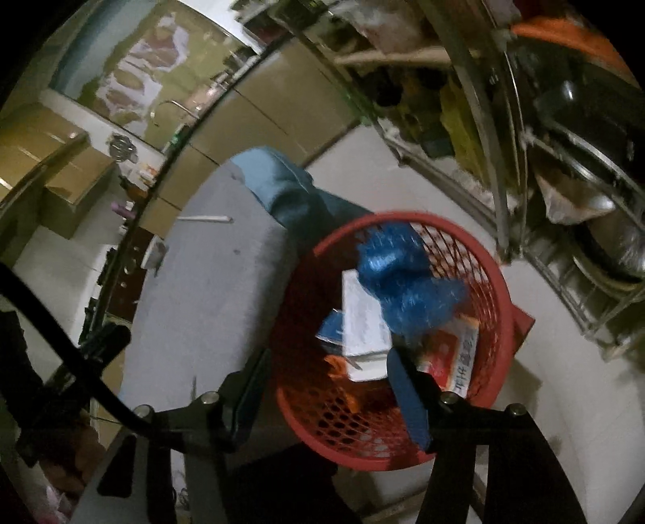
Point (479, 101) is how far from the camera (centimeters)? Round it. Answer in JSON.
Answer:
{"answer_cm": 25}
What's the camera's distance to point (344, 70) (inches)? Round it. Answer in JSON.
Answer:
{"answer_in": 40}
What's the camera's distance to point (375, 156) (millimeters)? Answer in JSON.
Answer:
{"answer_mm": 1180}
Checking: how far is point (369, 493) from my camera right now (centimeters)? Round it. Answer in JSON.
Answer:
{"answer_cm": 55}
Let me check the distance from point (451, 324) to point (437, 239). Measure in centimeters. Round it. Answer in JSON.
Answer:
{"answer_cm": 8}
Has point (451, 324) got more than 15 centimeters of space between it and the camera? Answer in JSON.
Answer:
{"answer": true}
